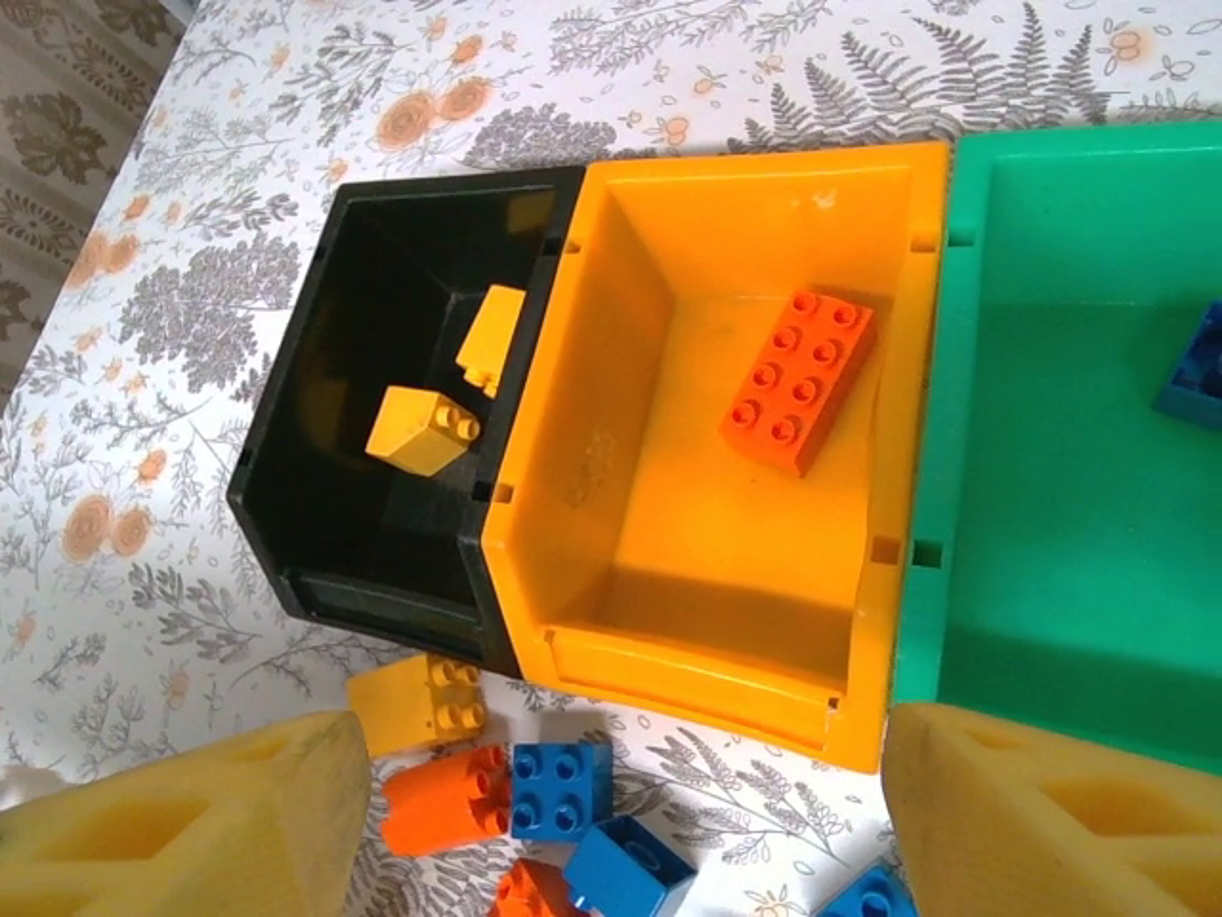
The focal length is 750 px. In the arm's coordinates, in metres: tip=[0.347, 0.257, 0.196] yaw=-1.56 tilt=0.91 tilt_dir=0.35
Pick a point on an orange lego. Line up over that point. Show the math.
Orange lego: at (451, 801)
Going straight down, the gripper lands at: (819, 754)
Gap right in the image ≈ -0.128 m
Gap up in the image ≈ -0.013 m
Image right, in the arm's axes = (cos(yaw), sin(yaw)) = (cos(-1.56), sin(-1.56)) = (0.011, -1.000)
Image up, in the arm's axes = (-sin(yaw), cos(yaw)) = (1.000, 0.011)
Move = gap right × image right + gap up × image up = -0.128 × (0.011, -1.000) + (-0.013) × (1.000, 0.011) = (-0.014, 0.128) m
Target = tip + move = (0.347, 0.257) + (-0.014, 0.128) = (0.333, 0.385) m
Distance to move = √((-0.014)² + 0.128²) = 0.129 m
Lined up before moving (within 0.02 m)? 0.129 ≥ 0.02, so no
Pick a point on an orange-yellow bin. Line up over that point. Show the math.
Orange-yellow bin: at (690, 581)
Going straight down, the gripper lands at: (819, 754)
Gap right in the image ≈ -0.044 m
Gap up in the image ≈ 0.061 m
Image right, in the arm's axes = (cos(yaw), sin(yaw)) = (cos(-1.56), sin(-1.56)) = (0.011, -1.000)
Image up, in the arm's axes = (-sin(yaw), cos(yaw)) = (1.000, 0.011)
Move = gap right × image right + gap up × image up = -0.044 × (0.011, -1.000) + 0.061 × (1.000, 0.011) = (0.061, 0.045) m
Target = tip + move = (0.347, 0.257) + (0.061, 0.045) = (0.408, 0.302) m
Distance to move = √(0.061² + 0.045²) = 0.076 m
Lined up before moving (within 0.02 m)? 0.076 ≥ 0.02, so no
